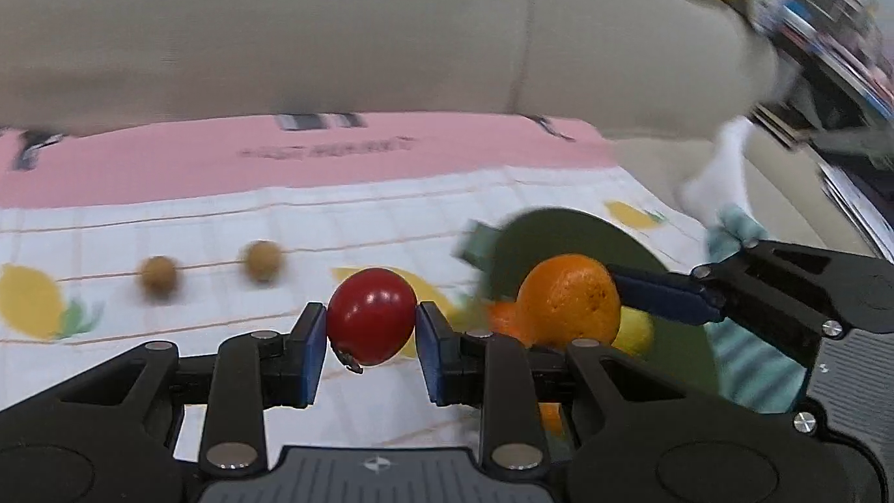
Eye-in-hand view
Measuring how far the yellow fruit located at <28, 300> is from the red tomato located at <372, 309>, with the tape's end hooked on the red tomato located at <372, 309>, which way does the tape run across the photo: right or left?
Left
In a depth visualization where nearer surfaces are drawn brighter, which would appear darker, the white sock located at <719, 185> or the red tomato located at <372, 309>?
The white sock
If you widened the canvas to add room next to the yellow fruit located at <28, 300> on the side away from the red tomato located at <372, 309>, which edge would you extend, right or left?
Left
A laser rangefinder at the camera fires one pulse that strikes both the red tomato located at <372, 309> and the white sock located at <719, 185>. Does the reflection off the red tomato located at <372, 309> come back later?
No
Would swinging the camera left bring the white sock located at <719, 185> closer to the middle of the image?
No
